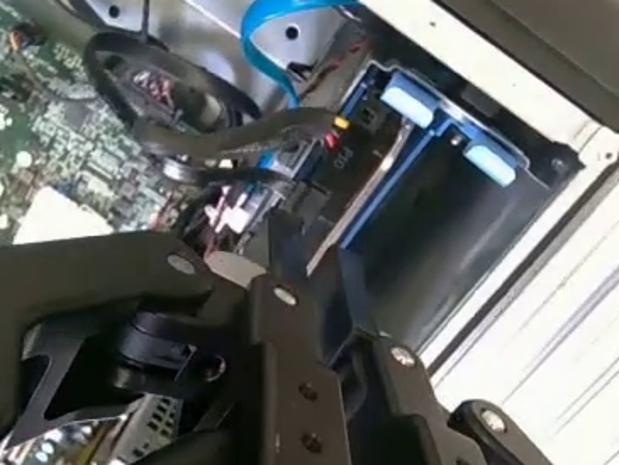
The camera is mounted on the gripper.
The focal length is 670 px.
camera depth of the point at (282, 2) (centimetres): 19.6
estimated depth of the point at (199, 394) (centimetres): 10.9
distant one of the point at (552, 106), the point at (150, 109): point at (150, 109)
